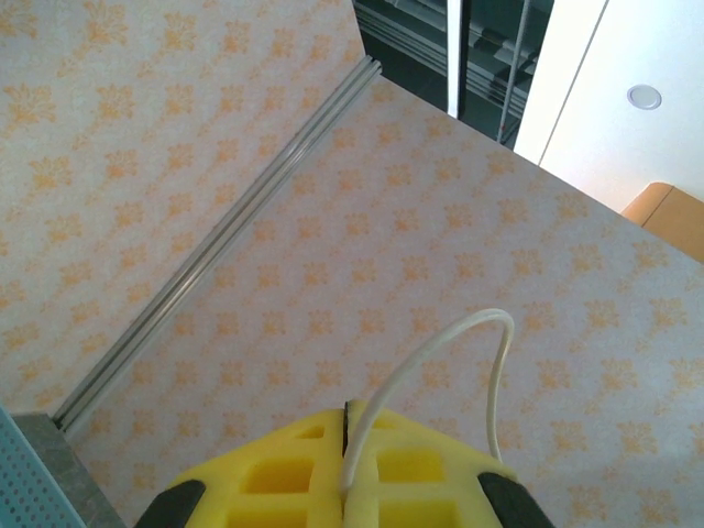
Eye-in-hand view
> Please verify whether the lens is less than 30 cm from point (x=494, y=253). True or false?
False
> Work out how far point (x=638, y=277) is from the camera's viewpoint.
About 70.5 cm
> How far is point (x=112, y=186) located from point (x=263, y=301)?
About 33.3 cm
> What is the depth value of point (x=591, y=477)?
About 65.2 cm
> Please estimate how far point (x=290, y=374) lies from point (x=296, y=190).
About 36.0 cm
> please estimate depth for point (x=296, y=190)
About 87.6 cm
